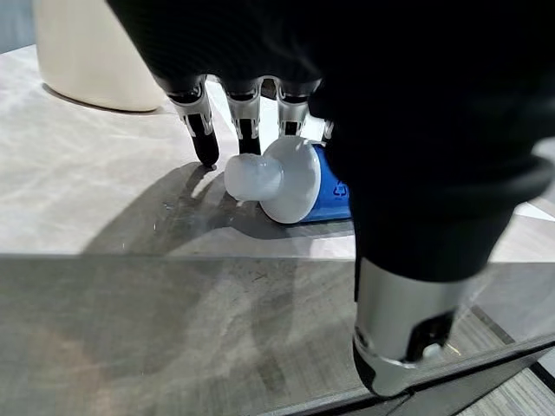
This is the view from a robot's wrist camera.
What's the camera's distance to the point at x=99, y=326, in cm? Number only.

10.2

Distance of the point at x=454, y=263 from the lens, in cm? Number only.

6.1

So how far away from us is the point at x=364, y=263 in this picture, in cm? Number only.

7.3

